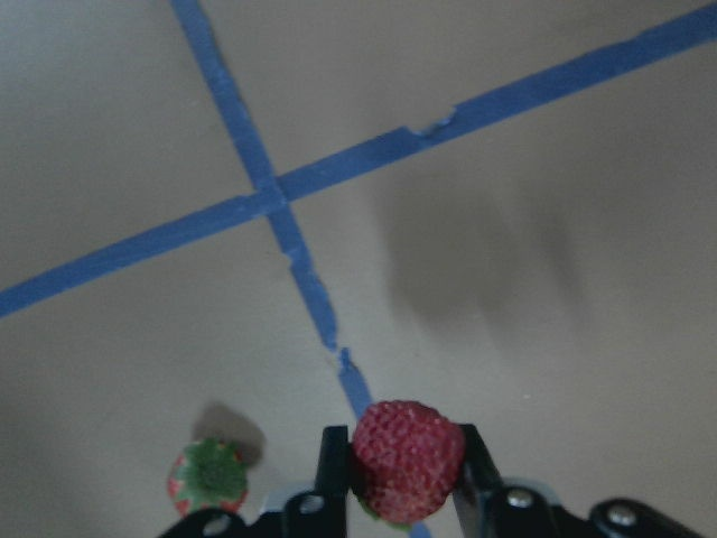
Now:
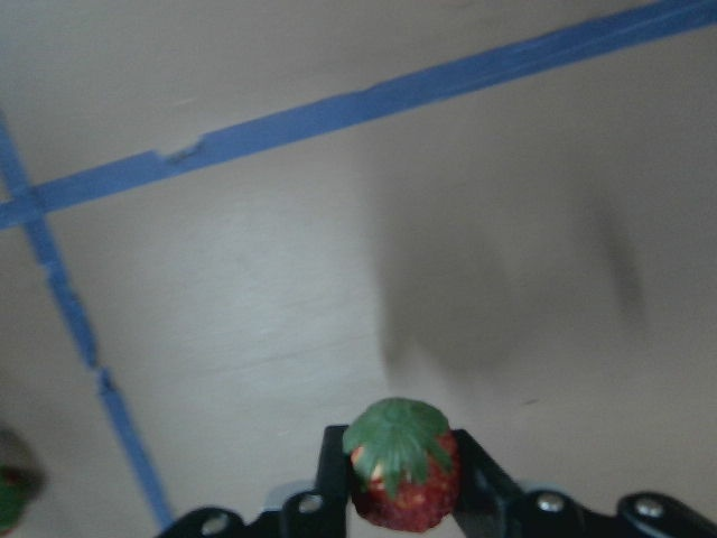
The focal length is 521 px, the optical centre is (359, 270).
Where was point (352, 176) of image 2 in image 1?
[615, 131]
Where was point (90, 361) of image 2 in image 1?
[330, 343]
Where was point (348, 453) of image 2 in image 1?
moved
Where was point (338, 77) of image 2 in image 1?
[605, 32]
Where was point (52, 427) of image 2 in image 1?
[289, 412]
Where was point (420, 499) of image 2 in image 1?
moved
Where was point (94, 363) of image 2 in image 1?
[335, 345]
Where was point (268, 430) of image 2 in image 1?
[514, 396]
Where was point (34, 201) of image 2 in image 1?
[278, 190]
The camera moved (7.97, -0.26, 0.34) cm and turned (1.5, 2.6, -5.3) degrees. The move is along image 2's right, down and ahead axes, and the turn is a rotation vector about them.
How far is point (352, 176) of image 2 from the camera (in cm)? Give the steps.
Match in image 1: (615, 131)
Lens distortion: small
Corrected for the turn = (615, 131) rotated by (-1.5, -2.6, 5.3) degrees = (596, 171)
Disparity in x = 596 - 352 = 244 px
Pixels from centre = 596 - 359 = 237 px
Depth = (focal length · move right - pixels from centre · move ahead) / disparity = (521 · 7.97 - 237 · 0.34) / 244 = (4152.37 - 80.58) / 244 = 4071.79 / 244 = 16.7 cm
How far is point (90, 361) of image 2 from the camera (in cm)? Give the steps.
Match in image 1: (330, 343)
Lens distortion: small
Corrected for the turn = (330, 343) rotated by (-1.5, -2.6, 5.3) degrees = (299, 353)
Disparity in x = 299 - 90 = 209 px
Pixels from centre = 299 - 359 = -60 px
Depth = (focal length · move right - pixels from centre · move ahead) / disparity = (521 · 7.97 - (-60) · 0.34) / 209 = (4152.37 - (-20.4)) / 209 = 4172.77 / 209 = 20.0 cm
